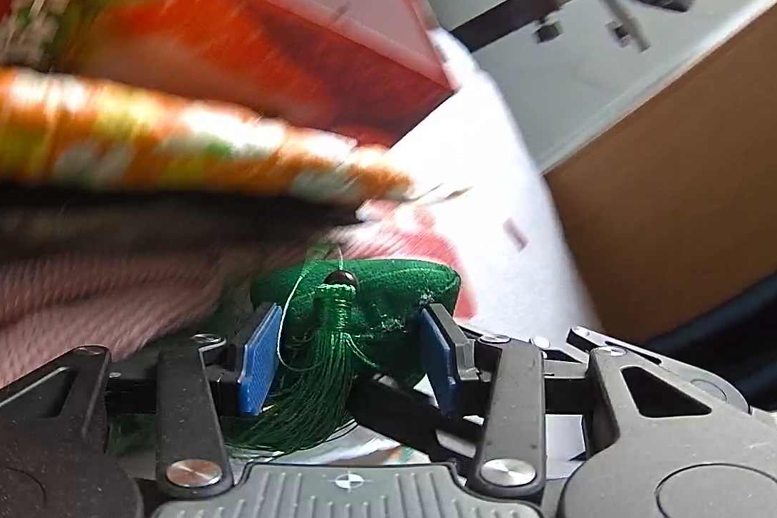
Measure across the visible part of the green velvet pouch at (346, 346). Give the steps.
Actual size ≈ 5.4 cm
Opposite edges: (332, 435), (360, 259)
Size in the image = √((360 − 332)² + (435 − 259)²) = 178 px
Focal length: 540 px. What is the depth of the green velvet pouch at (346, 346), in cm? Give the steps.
Depth = focal length × actual size ÷ size in the image = 540 × 5.4 ÷ 178 = 16.4 cm
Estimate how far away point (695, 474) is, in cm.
5.2
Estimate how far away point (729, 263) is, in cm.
56.9
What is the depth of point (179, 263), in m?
0.192
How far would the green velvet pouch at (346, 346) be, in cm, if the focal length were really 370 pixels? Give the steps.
Depth = focal length × actual size ÷ size in the image = 370 × 5.4 ÷ 178 = 11.2 cm
